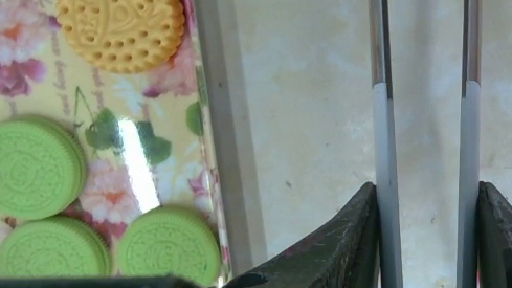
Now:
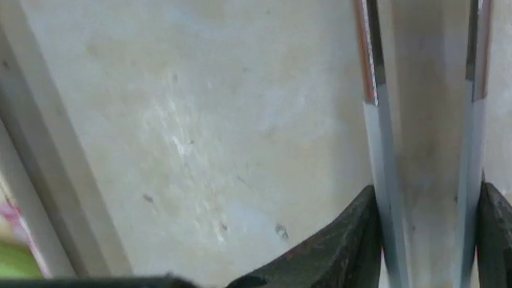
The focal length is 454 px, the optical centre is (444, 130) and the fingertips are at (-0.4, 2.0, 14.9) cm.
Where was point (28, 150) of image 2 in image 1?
[219, 143]
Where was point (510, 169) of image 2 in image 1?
out of view
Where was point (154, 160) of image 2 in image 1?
[299, 156]
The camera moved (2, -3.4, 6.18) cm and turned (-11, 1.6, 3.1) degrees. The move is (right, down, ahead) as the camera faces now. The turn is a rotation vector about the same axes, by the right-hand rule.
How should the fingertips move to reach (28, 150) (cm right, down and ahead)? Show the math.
Match in image 1: (219, 143)
Lens distortion: small
Without the rotation = (219, 143) rotated by (11, -1.6, -3.1) degrees = (199, 68)
Shift in x = 199 - 28 = 171 px
Pixels from centre = 199 - 444 = -245 px
Depth = (focal length * move right - pixels from centre * move ahead) / shift = (454 * 2 - (-245) * 6.18) / 171 = (908 - (-1514.1)) / 171 = 2422.1 / 171 = 14.2 cm
Right of the camera ~ -13.2 cm
Down from the camera ~ 0.6 cm
Offset = (right, down, depth) - fingertips = (-13.2, 0.6, 14.2) - (-0.4, 2.0, 14.9) = (-12.8, -1.4, -0.7) cm
Between the fingers? no
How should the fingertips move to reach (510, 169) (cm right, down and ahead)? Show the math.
Match in image 1: out of view, so can't triangulate
Depth ~ 15.2 cm
Right of the camera = (x - centre x) * depth / focal length = (510 - 444) * 15.2 / 454 = 2.2 cm
Down from the camera = (y - centre y) * depth / focal length = (169 - 130) * 15.2 / 454 = 1.3 cm
Offset = (right, down, depth) - fingertips = (2.2, 1.3, 15.2) - (-0.4, 2.0, 14.9) = (2.6, -0.7, 0.3) cm
Between the fingers? maybe
